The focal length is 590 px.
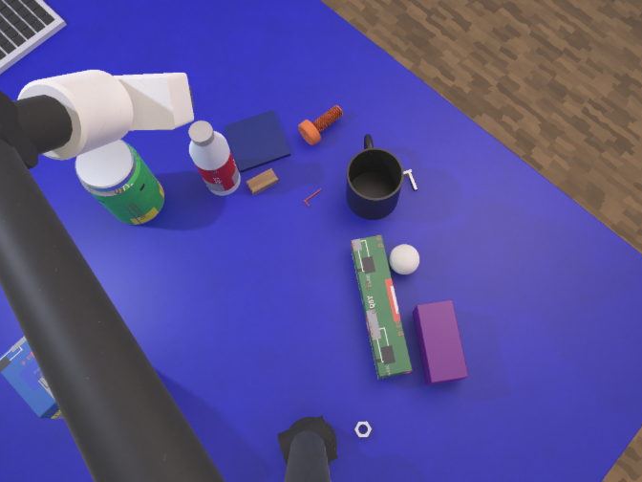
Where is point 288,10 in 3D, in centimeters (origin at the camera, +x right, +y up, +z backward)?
(-5.3, 38.5, -98.8)

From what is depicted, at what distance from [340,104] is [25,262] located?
2.314 feet

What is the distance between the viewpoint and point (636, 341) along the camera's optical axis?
0.804m

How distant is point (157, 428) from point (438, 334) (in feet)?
1.914

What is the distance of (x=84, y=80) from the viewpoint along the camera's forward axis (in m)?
0.460

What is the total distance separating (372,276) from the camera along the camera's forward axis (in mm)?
808

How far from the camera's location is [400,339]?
0.780 meters

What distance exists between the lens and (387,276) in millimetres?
807

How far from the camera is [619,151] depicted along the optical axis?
1.917 meters

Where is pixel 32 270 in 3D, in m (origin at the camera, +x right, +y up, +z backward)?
(-0.134, -0.014, -0.282)

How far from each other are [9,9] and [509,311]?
0.924 metres

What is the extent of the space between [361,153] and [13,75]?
1.914ft

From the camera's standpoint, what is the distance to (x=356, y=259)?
0.816 metres

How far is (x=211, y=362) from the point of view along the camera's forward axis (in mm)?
815

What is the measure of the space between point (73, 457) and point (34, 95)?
53.0cm

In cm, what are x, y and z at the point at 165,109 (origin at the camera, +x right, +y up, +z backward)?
(-12.8, 10.8, -49.2)

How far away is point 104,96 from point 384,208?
45.5cm

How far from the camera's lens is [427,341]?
76.1cm
